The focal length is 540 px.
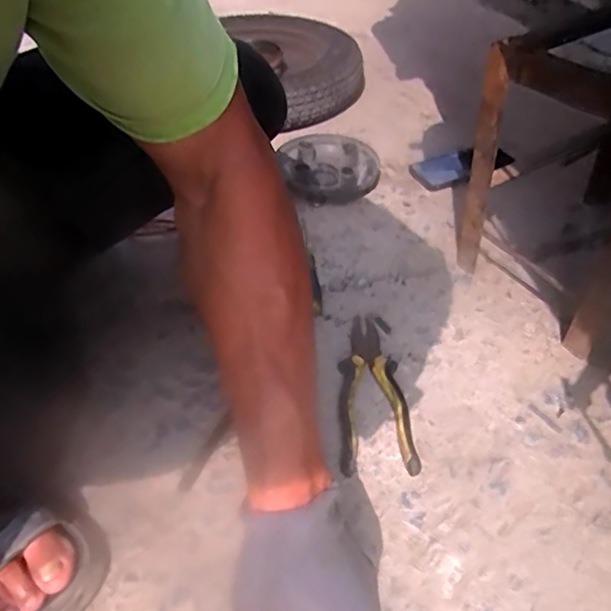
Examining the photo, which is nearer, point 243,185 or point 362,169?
point 243,185

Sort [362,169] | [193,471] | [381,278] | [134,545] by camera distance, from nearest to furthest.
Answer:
[134,545] → [193,471] → [381,278] → [362,169]

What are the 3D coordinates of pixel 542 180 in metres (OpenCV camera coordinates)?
(0.321, -0.170, 0.731)

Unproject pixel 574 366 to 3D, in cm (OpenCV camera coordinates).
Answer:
(29.8, 6.8, 60.0)

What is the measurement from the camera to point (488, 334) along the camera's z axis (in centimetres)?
63.2

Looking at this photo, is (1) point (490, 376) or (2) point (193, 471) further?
(1) point (490, 376)

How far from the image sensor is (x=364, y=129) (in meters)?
1.02

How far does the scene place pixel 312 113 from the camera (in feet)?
3.23

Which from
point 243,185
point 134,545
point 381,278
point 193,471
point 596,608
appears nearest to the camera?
point 243,185

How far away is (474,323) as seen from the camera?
647mm

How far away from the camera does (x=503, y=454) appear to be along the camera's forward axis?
52.5cm

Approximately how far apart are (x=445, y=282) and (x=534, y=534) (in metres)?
0.33

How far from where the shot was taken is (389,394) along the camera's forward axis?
563mm

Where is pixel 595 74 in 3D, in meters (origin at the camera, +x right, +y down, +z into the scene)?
(0.258, -0.205, 0.480)

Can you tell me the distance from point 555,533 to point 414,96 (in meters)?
0.89

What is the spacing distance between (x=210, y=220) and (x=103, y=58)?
11.2cm

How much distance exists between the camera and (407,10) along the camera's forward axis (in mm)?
1525

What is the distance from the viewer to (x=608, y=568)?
1.464 feet

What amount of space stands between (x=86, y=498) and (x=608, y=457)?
0.50 metres

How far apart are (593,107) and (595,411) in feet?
0.98

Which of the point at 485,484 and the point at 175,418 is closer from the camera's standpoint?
the point at 485,484

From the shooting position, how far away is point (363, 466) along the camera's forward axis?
1.712 ft

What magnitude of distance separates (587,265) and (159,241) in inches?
24.55
